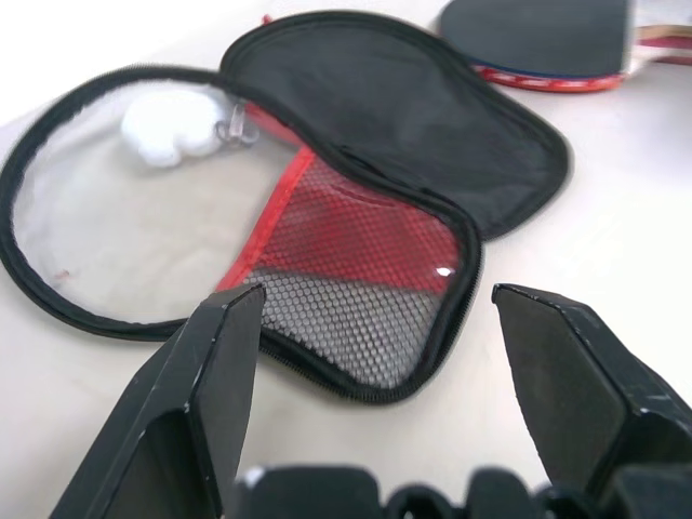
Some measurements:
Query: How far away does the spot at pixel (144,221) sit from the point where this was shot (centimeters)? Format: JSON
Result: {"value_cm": 24.8}
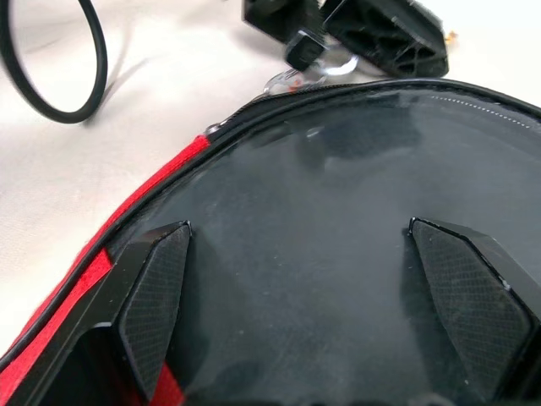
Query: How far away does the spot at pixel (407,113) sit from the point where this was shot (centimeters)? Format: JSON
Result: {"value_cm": 12.7}
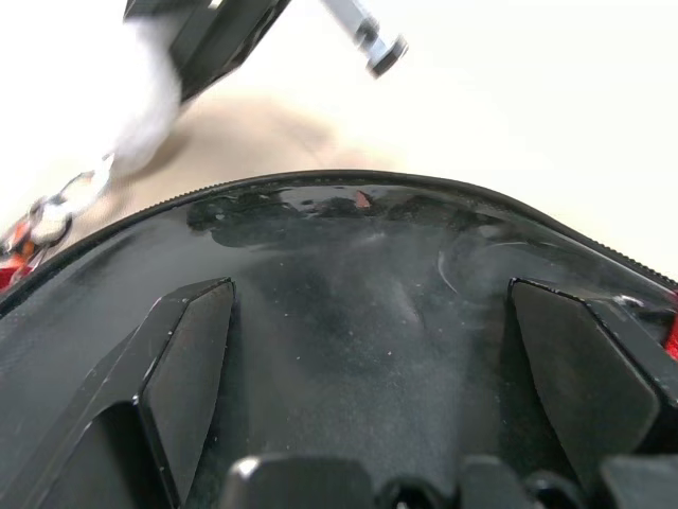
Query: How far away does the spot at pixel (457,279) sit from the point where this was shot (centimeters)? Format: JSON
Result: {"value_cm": 10.9}
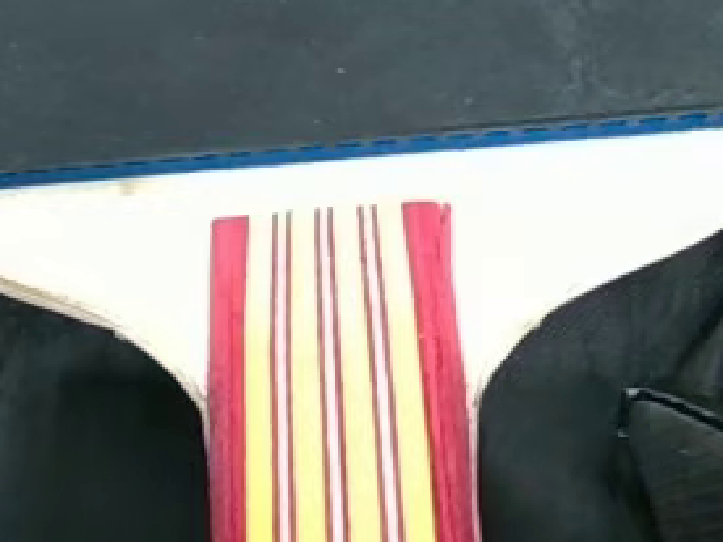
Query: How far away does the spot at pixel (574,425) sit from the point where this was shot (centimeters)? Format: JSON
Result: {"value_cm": 10.8}
